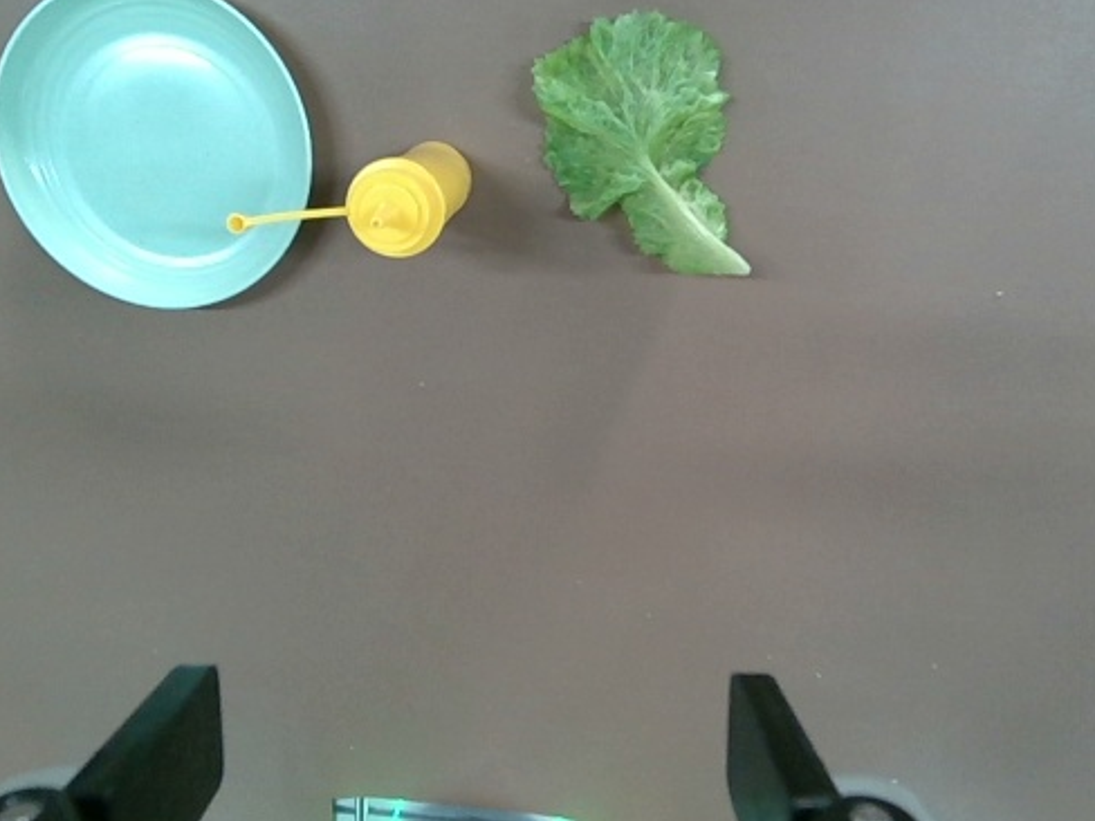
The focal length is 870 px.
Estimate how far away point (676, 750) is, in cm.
67.4
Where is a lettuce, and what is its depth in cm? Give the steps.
Position in the image: (636, 133)
Edges: (620, 13), (651, 256)
Apparent size = sqrt((651 - 620)^2 + (256 - 13)^2) = 245 px
Real size: about 14.3 cm
Distance from the camera = focal length * real size / apparent size = 870 * 14.3 / 245 = 50.8 cm
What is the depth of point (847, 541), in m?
0.612
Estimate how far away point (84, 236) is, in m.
0.556
